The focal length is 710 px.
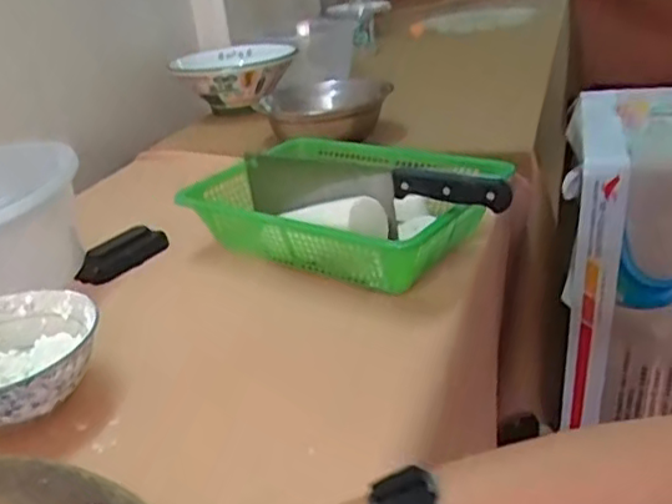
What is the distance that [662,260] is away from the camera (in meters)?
0.817

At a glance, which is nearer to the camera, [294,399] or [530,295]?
[294,399]

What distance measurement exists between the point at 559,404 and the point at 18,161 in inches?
31.76

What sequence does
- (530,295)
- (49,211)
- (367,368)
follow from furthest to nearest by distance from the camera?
1. (530,295)
2. (49,211)
3. (367,368)

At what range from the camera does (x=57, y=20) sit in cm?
113.0

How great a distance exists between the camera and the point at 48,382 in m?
0.504

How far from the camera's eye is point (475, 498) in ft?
0.901

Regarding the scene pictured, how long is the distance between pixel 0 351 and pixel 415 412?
0.367 meters

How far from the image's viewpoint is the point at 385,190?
0.694 meters

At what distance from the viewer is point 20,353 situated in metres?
0.600

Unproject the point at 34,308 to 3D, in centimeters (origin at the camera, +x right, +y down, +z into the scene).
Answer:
(-25.8, 4.8, 60.3)

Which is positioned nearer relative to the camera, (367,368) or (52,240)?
(367,368)

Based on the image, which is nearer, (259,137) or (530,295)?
(530,295)

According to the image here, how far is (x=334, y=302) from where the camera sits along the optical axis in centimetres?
67.3

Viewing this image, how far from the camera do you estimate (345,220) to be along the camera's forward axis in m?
0.689

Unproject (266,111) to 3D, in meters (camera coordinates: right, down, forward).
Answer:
(-0.105, -0.212, 1.073)

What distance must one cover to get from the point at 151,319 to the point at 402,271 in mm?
293

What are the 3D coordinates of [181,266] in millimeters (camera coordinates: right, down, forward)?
(-184, 17, 843)

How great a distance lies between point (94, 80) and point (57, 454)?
903 millimetres

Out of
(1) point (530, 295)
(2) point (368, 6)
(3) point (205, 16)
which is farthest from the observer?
(2) point (368, 6)

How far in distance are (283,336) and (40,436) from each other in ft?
0.747

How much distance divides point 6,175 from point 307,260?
32.0 cm

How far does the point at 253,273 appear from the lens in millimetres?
736
